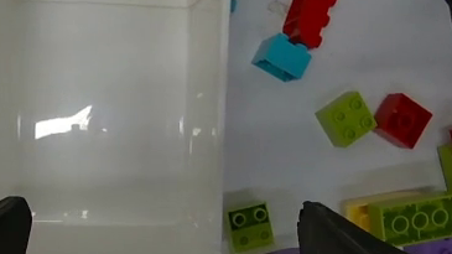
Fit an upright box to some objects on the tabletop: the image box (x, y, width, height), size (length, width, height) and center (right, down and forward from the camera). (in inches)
blue toy block: [253, 33, 58, 49], [1.3, 0.9, 1.2], [1.5, -2.0, 14.5] in

